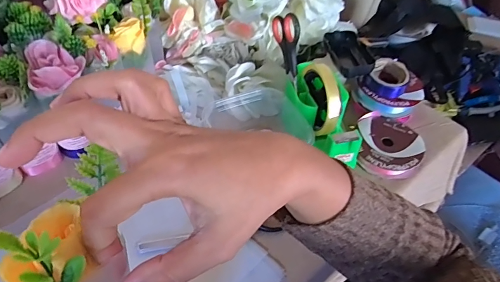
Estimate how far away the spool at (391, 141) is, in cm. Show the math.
Edge pixels: (359, 151), (425, 151)
Physical size ≈ 9.0 cm
Size in pixels = 425 - 359 = 66 px
Focal length ≈ 370 px
Distance from the camera = focal length × physical size / size in pixels = 370 × 9.0 / 66 = 50.5 cm
